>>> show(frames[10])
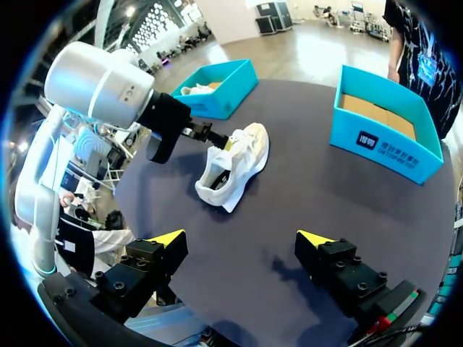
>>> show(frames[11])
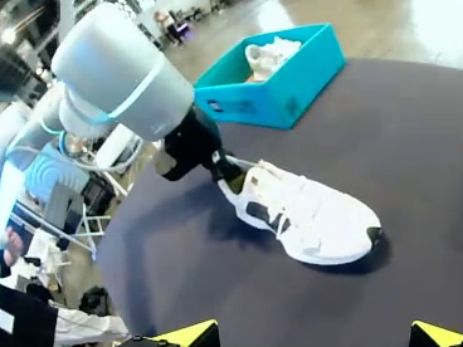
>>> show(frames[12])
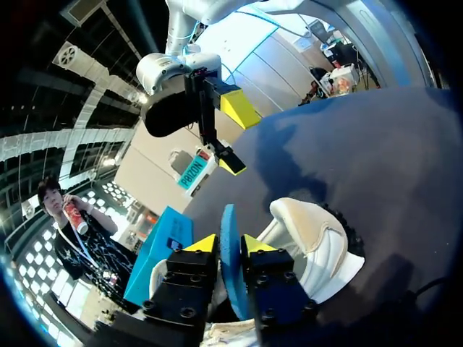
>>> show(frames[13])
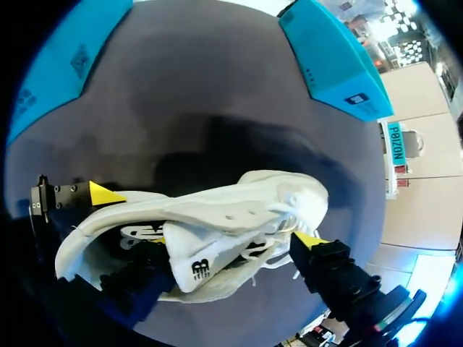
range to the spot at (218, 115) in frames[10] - 59.2 cm
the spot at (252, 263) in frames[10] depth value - 33.4 cm
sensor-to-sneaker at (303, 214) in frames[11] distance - 36.0 cm
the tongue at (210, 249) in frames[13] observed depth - 8.0 cm
